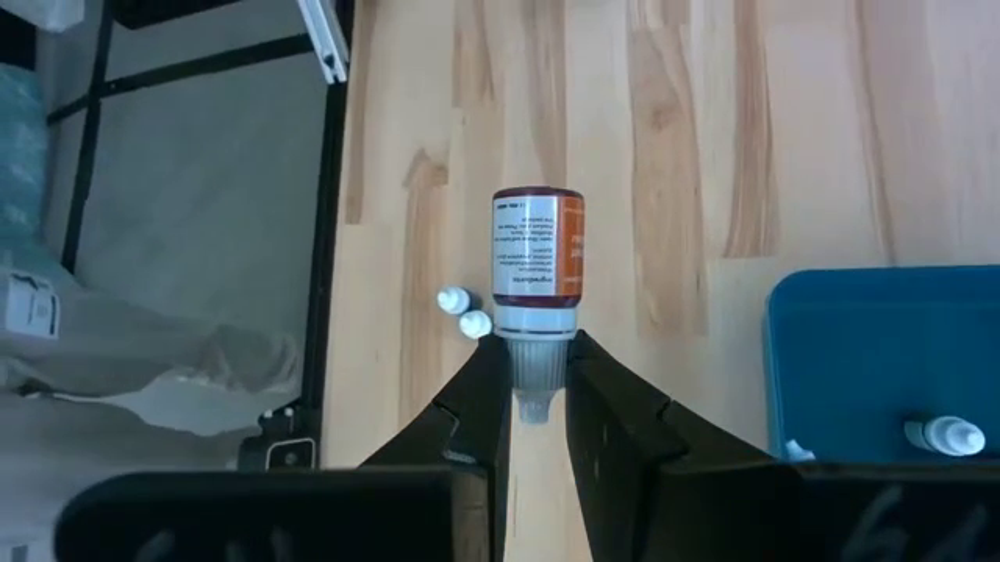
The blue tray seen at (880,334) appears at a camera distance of 27.9 centimeters.
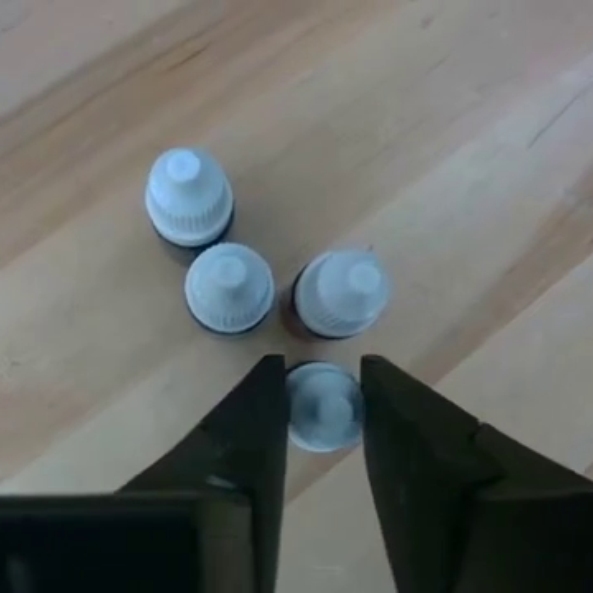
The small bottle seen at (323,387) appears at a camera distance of 10.2 centimeters.
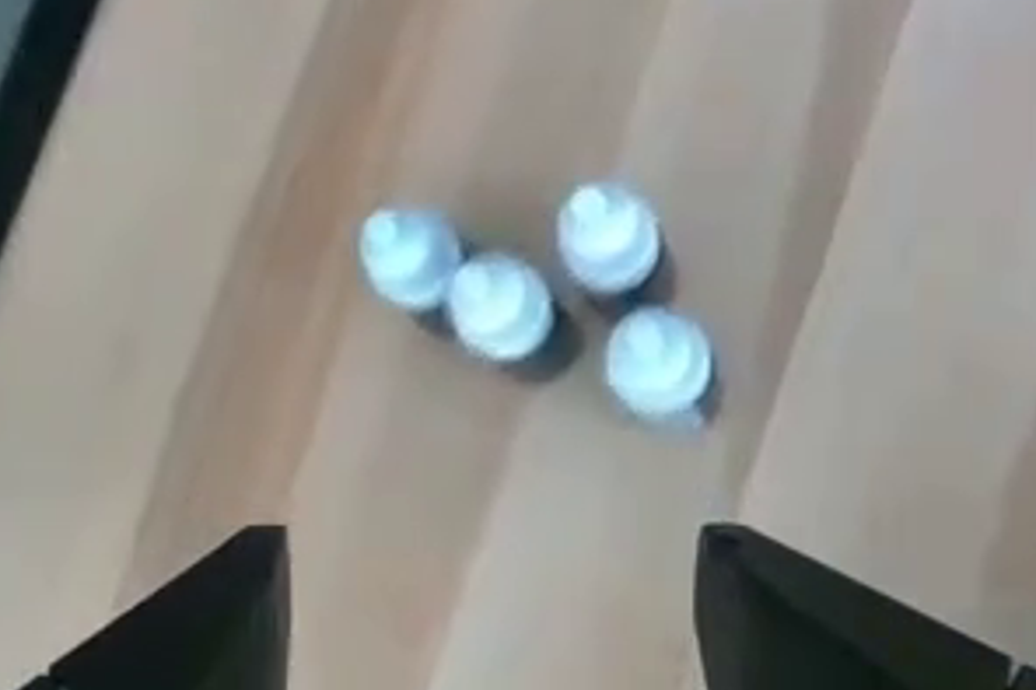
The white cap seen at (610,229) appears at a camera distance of 19.2 centimeters.
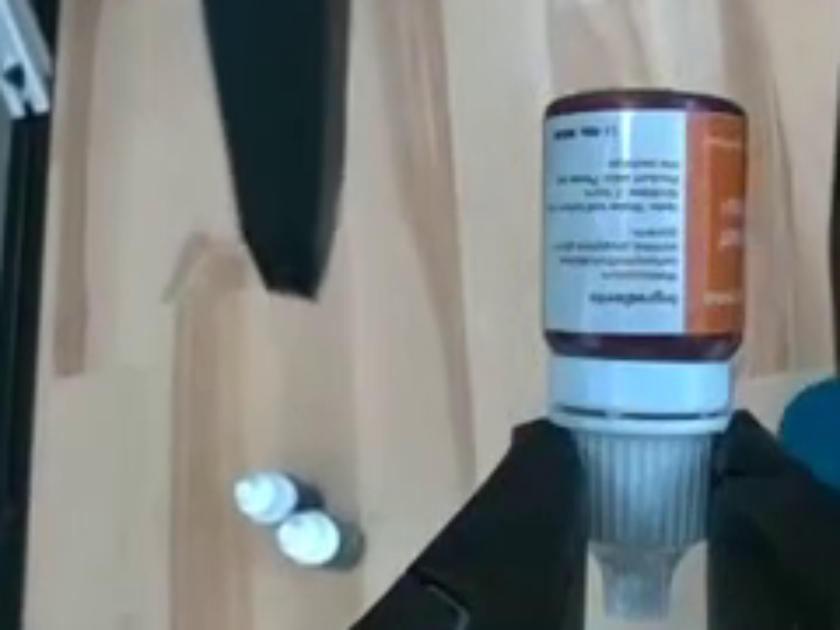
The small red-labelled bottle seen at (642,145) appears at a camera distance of 9.7 centimeters.
